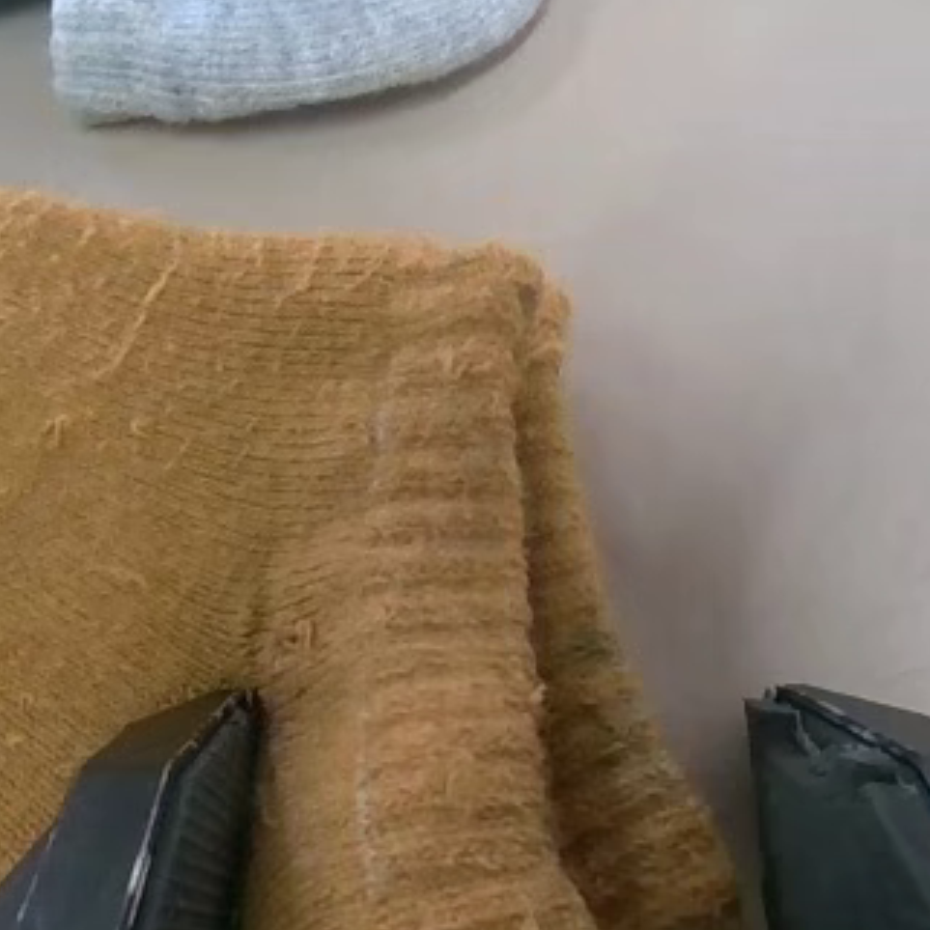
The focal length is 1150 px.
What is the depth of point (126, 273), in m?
0.113
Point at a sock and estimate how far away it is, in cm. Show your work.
Position in the image: (183, 24)
Edge pixels: (53, 23), (525, 23)
Size in pixels = 525 − 53 = 472 px
Real size ≈ 5.3 cm
Depth = focal length × real size / size in pixels = 1150 × 5.3 / 472 = 12.9 cm
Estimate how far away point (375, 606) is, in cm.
9.0
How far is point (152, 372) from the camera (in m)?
0.108
